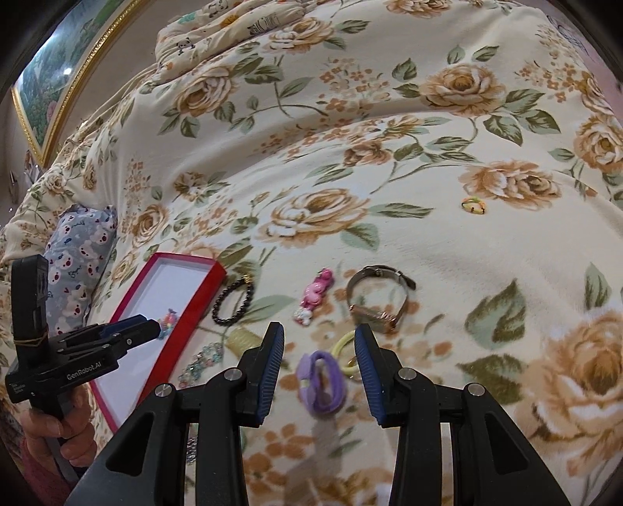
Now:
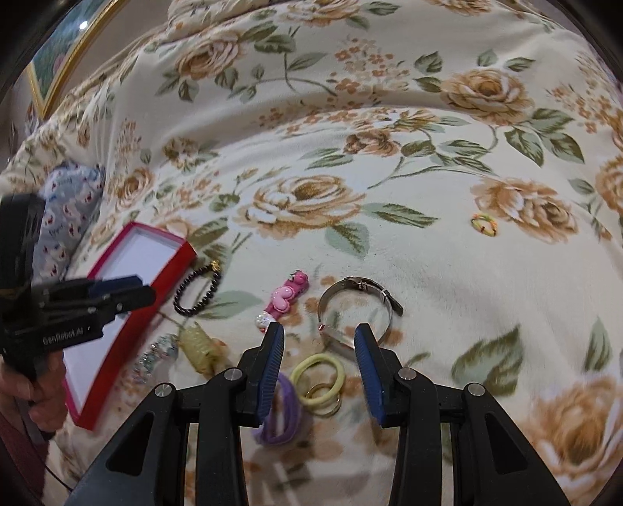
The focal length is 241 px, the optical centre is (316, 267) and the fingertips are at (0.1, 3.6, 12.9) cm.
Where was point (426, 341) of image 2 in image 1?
[439, 306]
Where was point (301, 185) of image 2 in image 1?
[311, 199]
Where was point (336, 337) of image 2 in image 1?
[366, 314]
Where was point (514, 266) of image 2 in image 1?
[504, 235]
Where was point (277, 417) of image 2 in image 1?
[324, 390]
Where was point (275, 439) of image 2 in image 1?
[326, 407]
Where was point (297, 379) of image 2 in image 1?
[338, 355]
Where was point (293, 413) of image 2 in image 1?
[338, 383]
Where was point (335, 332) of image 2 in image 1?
[365, 310]
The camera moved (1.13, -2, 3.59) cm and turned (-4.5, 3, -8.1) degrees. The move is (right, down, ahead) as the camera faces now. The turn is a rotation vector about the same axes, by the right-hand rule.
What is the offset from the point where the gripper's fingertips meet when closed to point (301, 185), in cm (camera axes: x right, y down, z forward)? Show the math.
In image 1: (311, 199)
Lens distortion: small
Without the rotation = (311, 199) rotated by (4.5, -3, 8.1) degrees = (309, 177)
Shift in x = 309 - 301 = 8 px, too small to triangulate
Depth ≈ 29.4 cm
Right of the camera ≈ -1.9 cm
Down from the camera ≈ -10.5 cm
From the fingertips = (right, down, depth) - fingertips = (-1.9, -10.5, 29.4) - (0.1, 3.6, 12.9) = (-2.0, -14.1, 16.5) cm
Would closing now pinch that exact spot? no
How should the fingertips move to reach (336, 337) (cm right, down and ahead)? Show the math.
In image 1: (366, 314)
Lens distortion: small
Without the rotation = (366, 314) rotated by (4.5, -3, 8.1) degrees = (347, 300)
Shift in y = 300 - 337 = -37 px
Pixels from centre = 300 - 267 = 33 px
Depth = (focal length × move down - pixels from centre × move ahead) / shift = (241 × (-2) - 33 × 3.59) / (-37) = (-482 - 118.47) / (-37) = -600.47 / (-37) = 16.2 cm
Right of the camera ≈ 1.4 cm
Down from the camera ≈ 4.9 cm
From the fingertips = (right, down, depth) - fingertips = (1.4, 4.9, 16.2) - (0.1, 3.6, 12.9) = (1.3, 1.3, 3.3) cm
Would closing now pinch that exact spot? no
